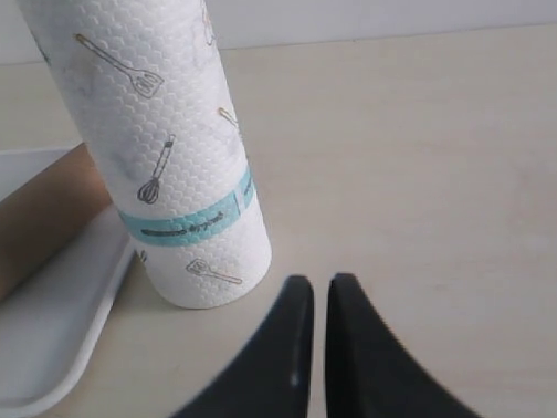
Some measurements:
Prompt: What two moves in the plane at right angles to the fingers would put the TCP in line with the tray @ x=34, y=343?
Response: 7 inches to the left, 6 inches down

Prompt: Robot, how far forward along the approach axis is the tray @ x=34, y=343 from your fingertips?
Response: Roughly 7 inches

